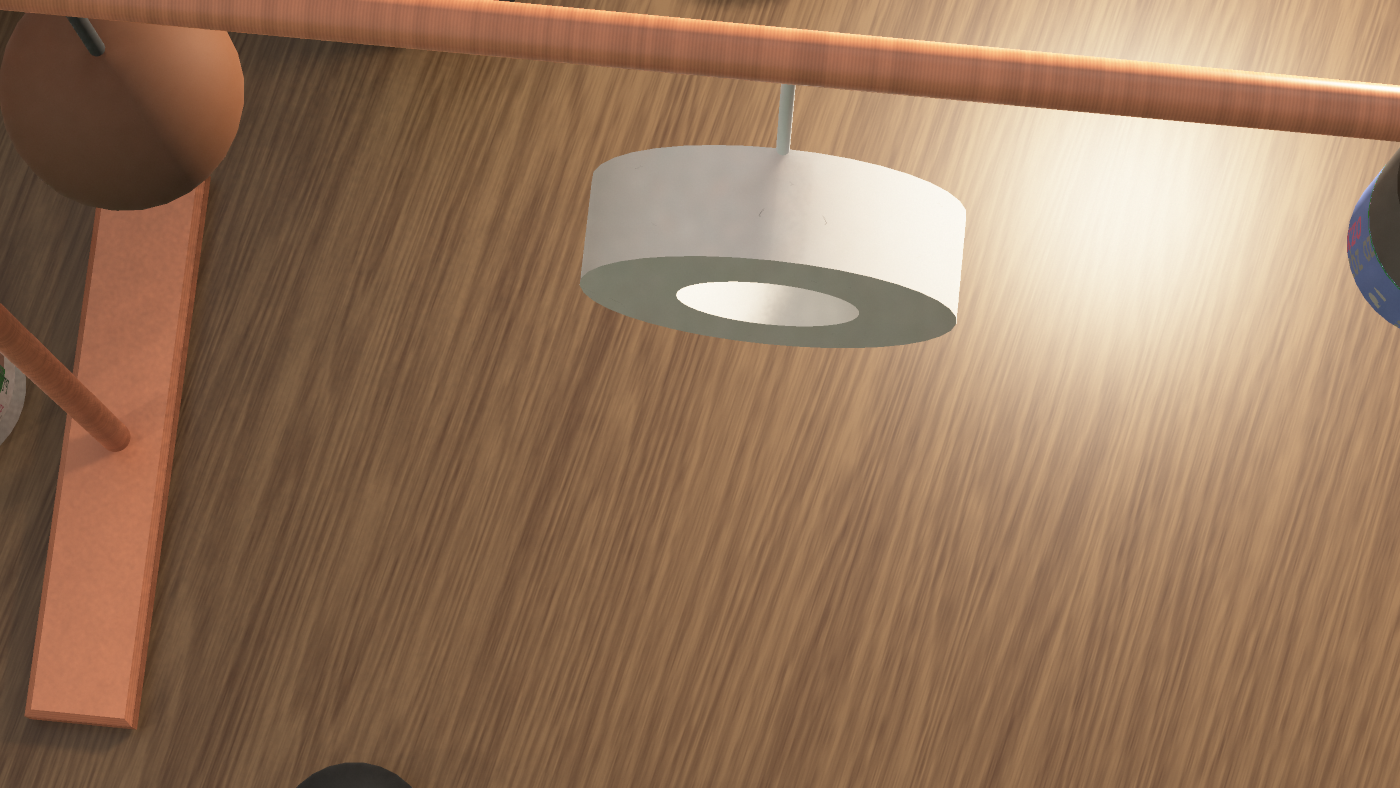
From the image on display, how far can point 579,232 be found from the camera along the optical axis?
897 mm

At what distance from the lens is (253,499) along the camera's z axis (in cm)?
88.2

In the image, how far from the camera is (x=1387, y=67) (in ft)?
2.970

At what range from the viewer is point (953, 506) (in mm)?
881

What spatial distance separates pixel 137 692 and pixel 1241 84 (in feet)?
1.597

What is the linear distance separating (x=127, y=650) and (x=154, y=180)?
380 mm

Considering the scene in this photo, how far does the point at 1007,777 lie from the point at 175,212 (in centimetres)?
28.4

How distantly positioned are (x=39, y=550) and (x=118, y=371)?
56 mm

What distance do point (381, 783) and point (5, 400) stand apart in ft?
0.503

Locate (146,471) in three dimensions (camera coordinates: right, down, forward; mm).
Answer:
(-155, 22, 871)

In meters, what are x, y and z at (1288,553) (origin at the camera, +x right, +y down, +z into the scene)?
(0.166, 0.045, 0.878)

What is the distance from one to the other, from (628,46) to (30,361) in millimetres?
334

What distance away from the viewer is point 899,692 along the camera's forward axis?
87.1 centimetres

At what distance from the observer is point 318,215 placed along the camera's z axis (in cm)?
89.8

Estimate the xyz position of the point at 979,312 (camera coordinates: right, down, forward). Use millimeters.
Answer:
(80, -23, 892)

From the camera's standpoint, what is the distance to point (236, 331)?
2.924ft

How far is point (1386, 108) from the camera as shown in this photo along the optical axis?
45.6 cm

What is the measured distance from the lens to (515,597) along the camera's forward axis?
0.876 metres
